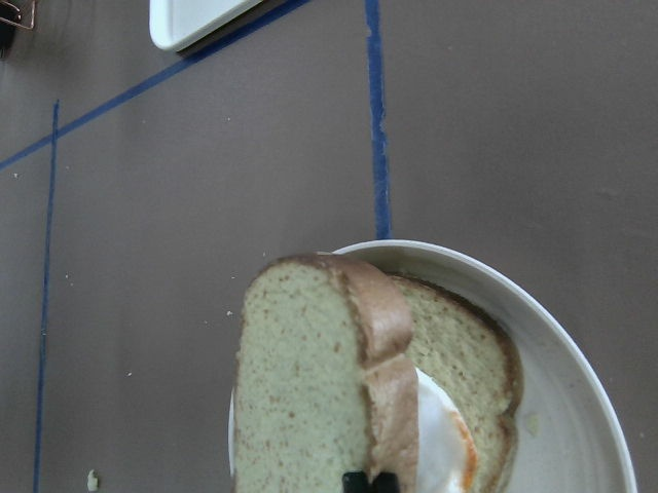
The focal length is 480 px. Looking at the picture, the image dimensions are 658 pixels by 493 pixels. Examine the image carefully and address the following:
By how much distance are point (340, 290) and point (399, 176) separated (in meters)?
0.129

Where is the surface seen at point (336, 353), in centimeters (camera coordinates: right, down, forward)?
(0.2, 3.3, 14.5)

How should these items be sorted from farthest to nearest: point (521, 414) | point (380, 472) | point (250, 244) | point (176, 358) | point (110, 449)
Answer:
point (110, 449) → point (176, 358) → point (250, 244) → point (521, 414) → point (380, 472)

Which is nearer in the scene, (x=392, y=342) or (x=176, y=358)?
(x=392, y=342)

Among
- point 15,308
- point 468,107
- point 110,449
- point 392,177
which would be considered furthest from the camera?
point 15,308

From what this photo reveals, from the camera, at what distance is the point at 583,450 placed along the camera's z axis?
18.6cm

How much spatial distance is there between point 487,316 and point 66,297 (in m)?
0.414

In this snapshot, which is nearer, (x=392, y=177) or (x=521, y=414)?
(x=521, y=414)

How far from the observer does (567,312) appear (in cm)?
20.5

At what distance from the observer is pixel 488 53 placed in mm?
237

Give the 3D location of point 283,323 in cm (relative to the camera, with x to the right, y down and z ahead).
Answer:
(-1.6, 2.7, 16.2)

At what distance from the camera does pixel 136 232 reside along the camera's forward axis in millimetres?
403

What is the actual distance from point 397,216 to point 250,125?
137 mm

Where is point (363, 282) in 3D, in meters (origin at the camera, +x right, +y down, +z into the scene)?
(0.010, 0.012, 0.147)

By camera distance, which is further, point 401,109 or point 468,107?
point 401,109

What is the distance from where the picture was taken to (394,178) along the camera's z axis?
261 mm

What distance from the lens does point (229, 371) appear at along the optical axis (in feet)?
1.054

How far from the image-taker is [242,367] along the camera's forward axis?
178mm

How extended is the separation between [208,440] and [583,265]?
26.1cm

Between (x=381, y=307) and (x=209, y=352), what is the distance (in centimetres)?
22.3

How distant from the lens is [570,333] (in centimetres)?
20.3

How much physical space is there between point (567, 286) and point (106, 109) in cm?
42.7

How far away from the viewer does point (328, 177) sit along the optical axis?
0.944ft
